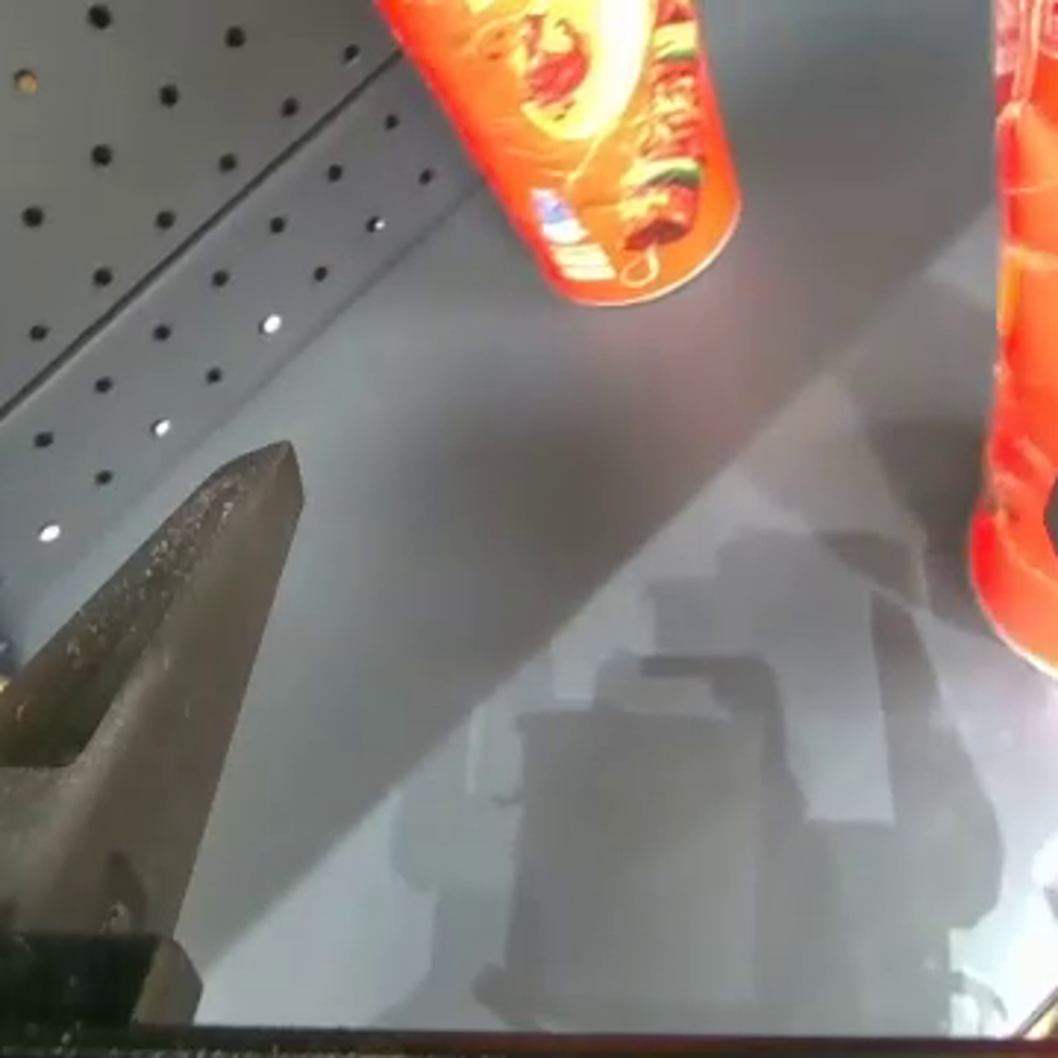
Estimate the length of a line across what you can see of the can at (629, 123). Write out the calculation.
Physical span ~ 6.5 cm
Endpoints: (477, 159), (715, 103)
Span in pixels = sqrt((715 - 477)**2 + (159 - 103)**2) = 244 px
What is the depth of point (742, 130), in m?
0.316
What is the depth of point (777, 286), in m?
0.278
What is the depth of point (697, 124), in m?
0.260
